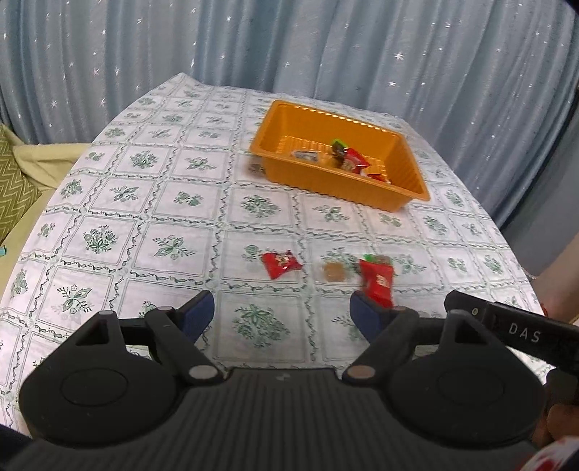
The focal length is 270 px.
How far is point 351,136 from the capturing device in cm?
50.4

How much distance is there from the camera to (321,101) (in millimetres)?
762

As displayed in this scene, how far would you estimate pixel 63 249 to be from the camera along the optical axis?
250 mm

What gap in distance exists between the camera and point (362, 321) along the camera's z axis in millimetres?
120

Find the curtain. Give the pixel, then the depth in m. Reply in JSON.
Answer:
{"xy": [290, 47], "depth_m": 0.662}

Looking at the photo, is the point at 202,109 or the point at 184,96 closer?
the point at 202,109

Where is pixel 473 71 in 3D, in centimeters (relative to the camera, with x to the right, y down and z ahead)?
(72.6, -60.0, 69.8)

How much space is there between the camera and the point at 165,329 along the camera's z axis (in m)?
0.079

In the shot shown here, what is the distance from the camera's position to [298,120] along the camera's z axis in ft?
1.636

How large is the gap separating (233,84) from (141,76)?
0.316 metres

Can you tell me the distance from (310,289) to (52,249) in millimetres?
323

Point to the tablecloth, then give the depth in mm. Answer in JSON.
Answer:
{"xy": [152, 203], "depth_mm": 335}

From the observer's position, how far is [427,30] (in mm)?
584

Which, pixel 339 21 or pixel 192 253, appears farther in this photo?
pixel 339 21

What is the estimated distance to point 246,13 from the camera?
60.2 cm

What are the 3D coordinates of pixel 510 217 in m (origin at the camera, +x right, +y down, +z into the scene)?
(1.245, -0.066, 1.077)

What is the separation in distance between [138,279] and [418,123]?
1071 mm

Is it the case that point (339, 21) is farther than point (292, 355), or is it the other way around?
point (339, 21)

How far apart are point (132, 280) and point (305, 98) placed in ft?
2.325
